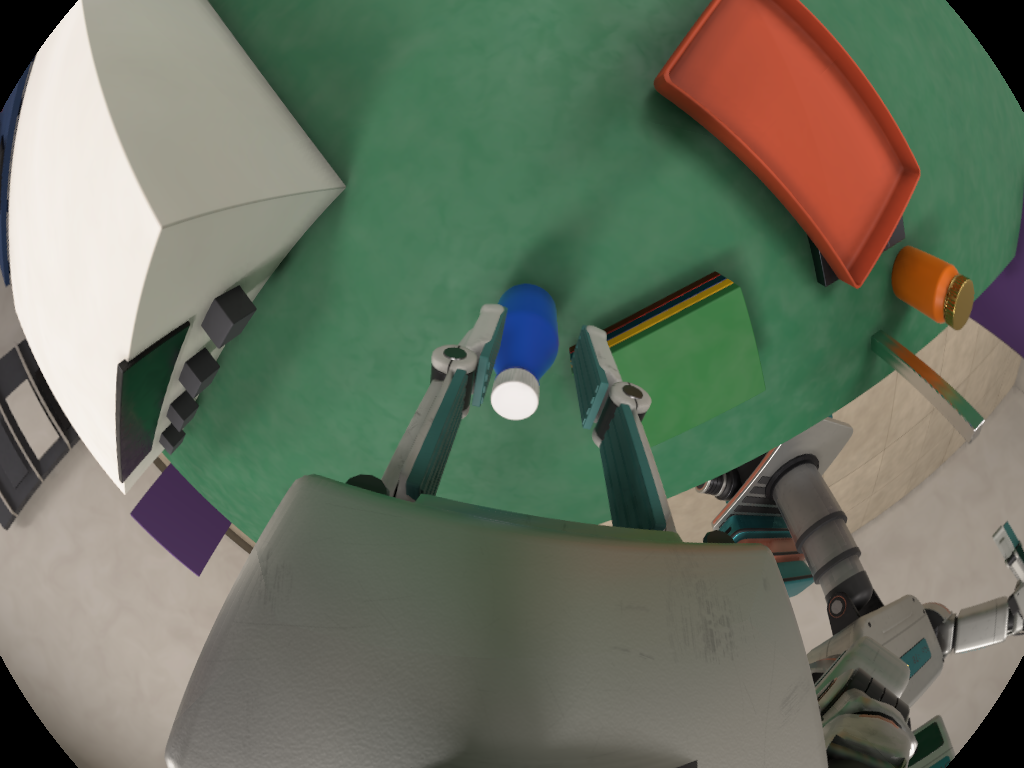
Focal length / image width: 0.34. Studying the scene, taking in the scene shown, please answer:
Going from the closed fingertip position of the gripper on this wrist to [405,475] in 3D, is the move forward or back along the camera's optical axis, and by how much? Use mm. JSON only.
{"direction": "back", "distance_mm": 93}

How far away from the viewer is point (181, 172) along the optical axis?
11.7cm

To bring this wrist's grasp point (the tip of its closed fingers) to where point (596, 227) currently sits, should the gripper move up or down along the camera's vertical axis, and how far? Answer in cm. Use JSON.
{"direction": "up", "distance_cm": 13.0}

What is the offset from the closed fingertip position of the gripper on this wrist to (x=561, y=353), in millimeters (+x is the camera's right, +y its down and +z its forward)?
(40, -17, 201)

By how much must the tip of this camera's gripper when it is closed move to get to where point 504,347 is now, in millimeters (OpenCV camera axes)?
(-19, -9, 74)

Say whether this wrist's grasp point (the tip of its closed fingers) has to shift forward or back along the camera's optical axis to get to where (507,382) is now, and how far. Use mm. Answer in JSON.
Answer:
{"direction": "forward", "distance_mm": 37}

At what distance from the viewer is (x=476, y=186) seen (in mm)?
286

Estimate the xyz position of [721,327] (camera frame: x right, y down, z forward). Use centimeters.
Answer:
(19.3, -5.2, 28.0)

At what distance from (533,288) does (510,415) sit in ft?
0.488

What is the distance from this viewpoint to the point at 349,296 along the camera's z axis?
0.355 meters

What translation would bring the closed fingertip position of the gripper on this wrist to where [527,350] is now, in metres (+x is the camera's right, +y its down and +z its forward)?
(-0.003, -0.007, 0.069)

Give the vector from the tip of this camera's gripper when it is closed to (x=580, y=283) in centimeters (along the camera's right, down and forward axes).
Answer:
(5.4, -8.3, 15.8)

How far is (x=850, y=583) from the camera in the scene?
0.417 metres

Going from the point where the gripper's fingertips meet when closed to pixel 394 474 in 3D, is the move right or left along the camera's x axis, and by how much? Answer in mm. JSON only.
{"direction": "left", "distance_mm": 44}

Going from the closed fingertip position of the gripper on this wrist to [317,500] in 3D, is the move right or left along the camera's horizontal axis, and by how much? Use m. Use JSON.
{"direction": "left", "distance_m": 0.045}

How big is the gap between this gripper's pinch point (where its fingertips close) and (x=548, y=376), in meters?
0.220

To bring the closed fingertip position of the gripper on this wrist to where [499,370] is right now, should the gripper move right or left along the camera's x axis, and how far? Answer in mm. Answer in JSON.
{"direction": "left", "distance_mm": 22}

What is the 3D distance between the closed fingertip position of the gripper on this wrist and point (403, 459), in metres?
0.100

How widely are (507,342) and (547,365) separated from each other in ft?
0.116

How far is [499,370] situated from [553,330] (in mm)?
60
